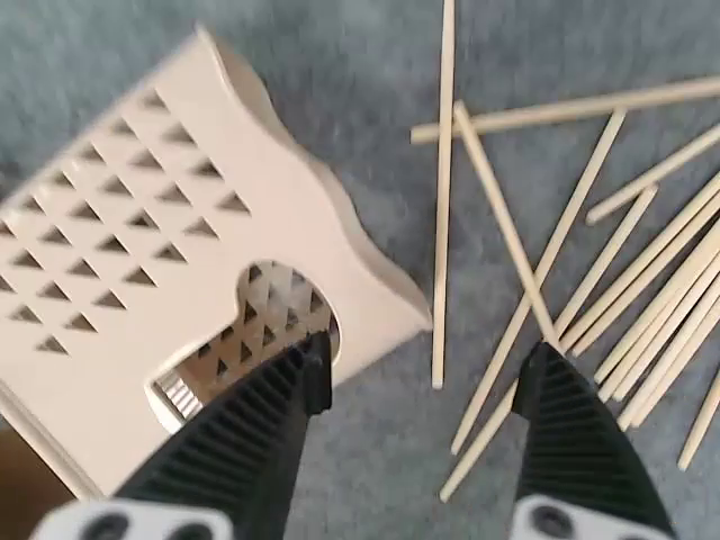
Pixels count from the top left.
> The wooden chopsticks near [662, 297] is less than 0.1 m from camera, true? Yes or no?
no
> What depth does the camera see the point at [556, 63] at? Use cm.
24.7 cm
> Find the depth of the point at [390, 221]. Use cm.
26.1 cm
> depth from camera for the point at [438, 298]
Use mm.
263 mm
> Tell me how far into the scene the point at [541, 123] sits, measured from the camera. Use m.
0.251 m
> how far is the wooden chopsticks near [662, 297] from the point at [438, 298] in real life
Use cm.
11.0 cm
